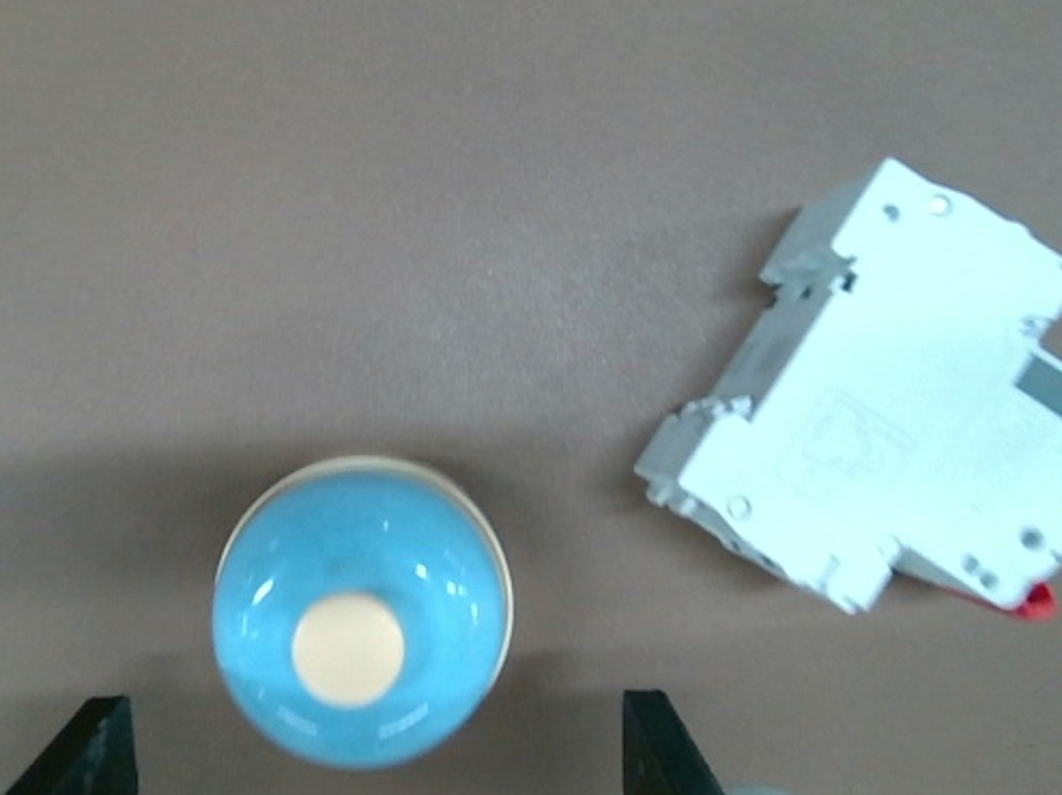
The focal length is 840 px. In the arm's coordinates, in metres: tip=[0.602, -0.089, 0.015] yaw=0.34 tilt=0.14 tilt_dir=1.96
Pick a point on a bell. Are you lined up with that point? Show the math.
Bell: at (362, 615)
Where the gripper would land: (377, 710)
Gap right in the picture ~ -0.001 m
Gap up in the picture ~ 0.023 m
Picture right, in the arm's axes = (cos(yaw), sin(yaw)) = (cos(0.34), sin(0.34)) = (0.943, 0.333)
Picture up, in the arm's axes = (-sin(yaw), cos(yaw)) = (-0.333, 0.943)
Move = gap right * picture right + gap up * picture up = -0.001 * (0.943, 0.333) + 0.023 * (-0.333, 0.943) = (-0.009, 0.021) m
Target = tip + move = (0.602, -0.089) + (-0.009, 0.021) = (0.593, -0.068) m
Length of the move = sqrt((-0.009)**2 + 0.021**2) = 0.023 m
Lined up (within 0.02 m)? 0.023 >= 0.02, so no
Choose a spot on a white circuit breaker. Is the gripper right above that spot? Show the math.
White circuit breaker: at (878, 415)
Where the gripper would land: (377, 710)
Gap right in the picture ~ 0.093 m
Gap up in the picture ~ 0.056 m
Picture right, in the arm's axes = (cos(yaw), sin(yaw)) = (cos(0.34), sin(0.34)) = (0.943, 0.333)
Picture up, in the arm's axes = (-sin(yaw), cos(yaw)) = (-0.333, 0.943)
Move = gap right * picture right + gap up * picture up = 0.093 * (0.943, 0.333) + 0.056 * (-0.333, 0.943) = (0.069, 0.084) m
Target = tip + move = (0.602, -0.089) + (0.069, 0.084) = (0.671, -0.005) m
Length of the move = sqrt(0.069**2 + 0.084**2) = 0.109 m
Lined up (within 0.02 m)? 0.109 >= 0.02, so no
